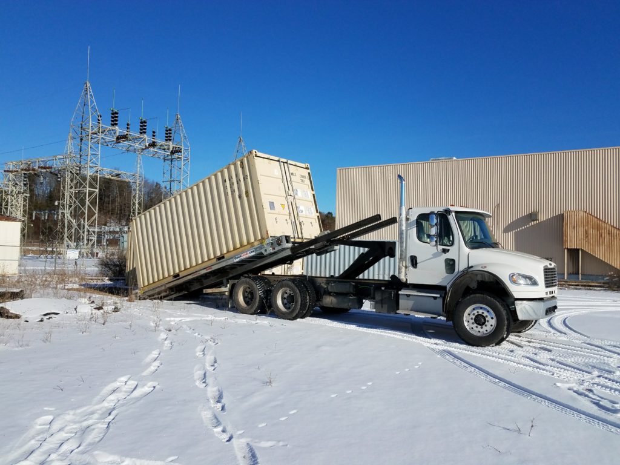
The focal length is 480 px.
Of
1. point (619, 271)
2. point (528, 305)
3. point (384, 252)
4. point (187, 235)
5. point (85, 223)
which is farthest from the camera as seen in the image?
point (85, 223)

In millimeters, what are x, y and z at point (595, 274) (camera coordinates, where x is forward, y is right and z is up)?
(25172, 15091, -2224)

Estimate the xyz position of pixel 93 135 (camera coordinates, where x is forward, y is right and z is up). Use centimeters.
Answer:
(3631, -1651, 741)

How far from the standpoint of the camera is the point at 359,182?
104 feet

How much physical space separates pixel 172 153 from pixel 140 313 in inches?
1273

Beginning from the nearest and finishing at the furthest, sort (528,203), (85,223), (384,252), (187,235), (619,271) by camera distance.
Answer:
(384,252)
(187,235)
(619,271)
(528,203)
(85,223)

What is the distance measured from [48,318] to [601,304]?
1570cm

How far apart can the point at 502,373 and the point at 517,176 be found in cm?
2322

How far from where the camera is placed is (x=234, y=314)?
11.7 meters

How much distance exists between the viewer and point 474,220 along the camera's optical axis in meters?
9.05

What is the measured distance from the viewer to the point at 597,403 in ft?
16.5

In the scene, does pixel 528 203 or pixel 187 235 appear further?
pixel 528 203

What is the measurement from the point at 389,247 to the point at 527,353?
12.3 feet

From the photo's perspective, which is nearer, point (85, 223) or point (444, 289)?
point (444, 289)

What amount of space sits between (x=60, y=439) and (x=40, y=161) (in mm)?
48645

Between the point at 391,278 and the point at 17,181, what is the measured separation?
154 ft

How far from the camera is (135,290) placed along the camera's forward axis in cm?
1472

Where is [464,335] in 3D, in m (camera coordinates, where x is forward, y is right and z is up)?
(8.09, 2.62, -1.74)

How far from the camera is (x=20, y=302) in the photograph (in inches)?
409

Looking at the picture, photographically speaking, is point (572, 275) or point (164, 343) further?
point (572, 275)

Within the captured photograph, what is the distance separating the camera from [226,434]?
398 cm

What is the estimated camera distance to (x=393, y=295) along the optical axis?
30.9 ft

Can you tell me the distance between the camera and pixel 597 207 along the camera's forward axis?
989 inches
